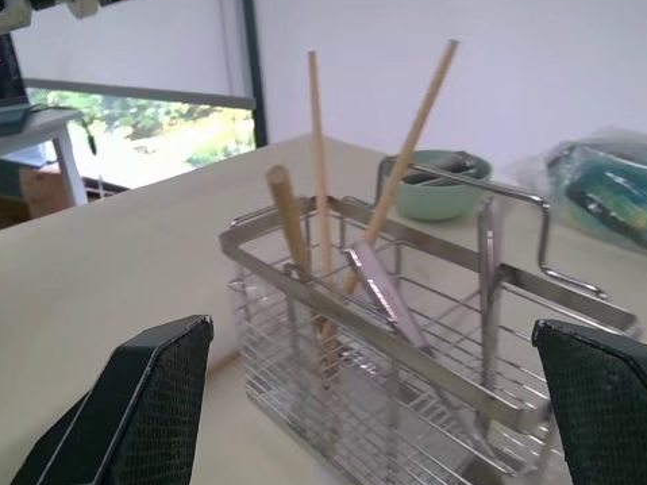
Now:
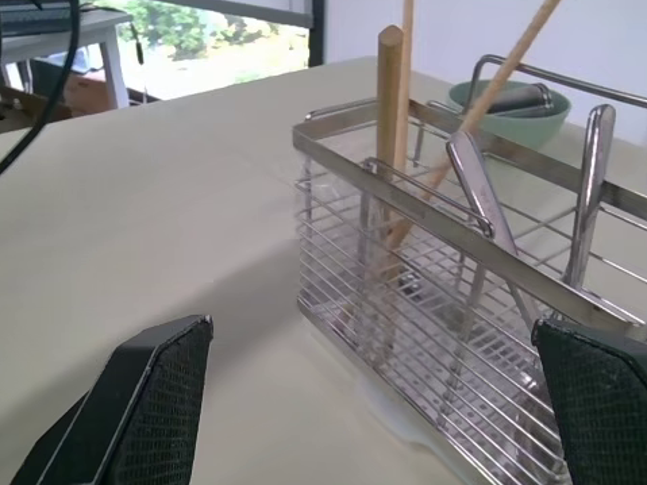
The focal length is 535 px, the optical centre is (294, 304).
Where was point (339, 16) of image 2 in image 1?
[279, 98]
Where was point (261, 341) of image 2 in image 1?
[214, 434]
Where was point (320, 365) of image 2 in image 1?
[273, 453]
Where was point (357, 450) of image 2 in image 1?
out of view
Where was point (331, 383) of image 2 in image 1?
[284, 470]
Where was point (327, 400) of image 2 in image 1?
out of view
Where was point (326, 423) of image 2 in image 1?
out of view
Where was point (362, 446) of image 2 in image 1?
out of view
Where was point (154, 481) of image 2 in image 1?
on the gripper
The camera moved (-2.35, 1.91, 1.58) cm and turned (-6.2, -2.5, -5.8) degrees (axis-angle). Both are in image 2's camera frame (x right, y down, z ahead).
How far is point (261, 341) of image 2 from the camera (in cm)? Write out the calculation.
In image 1: (214, 434)
Lens distortion: small
With the camera's turn undone = (214, 434) rotated by (6.2, 2.5, 5.8) degrees = (230, 366)
Shift in x = 230 - 261 = -31 px
Pixels from centre = 230 - 294 = -64 px
Depth = (focal length × move right - pixels from centre × move ahead) / shift = (535 × (-2.35) - (-64) × 1.58) / (-31) = (-1257.25 - (-101.12)) / (-31) = -1156.13 / (-31) = 37.3 cm
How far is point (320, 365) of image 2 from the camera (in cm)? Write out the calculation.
In image 1: (273, 453)
Lens distortion: small
With the camera's turn undone = (273, 453) rotated by (6.2, 2.5, 5.8) degrees = (285, 391)
Shift in x = 285 - 320 = -35 px
Pixels from centre = 285 - 294 = -9 px
Depth = (focal length × move right - pixels from centre × move ahead) / shift = (535 × (-2.35) - (-9) × 1.58) / (-35) = (-1257.25 - (-14.22)) / (-35) = -1243.03 / (-35) = 35.5 cm
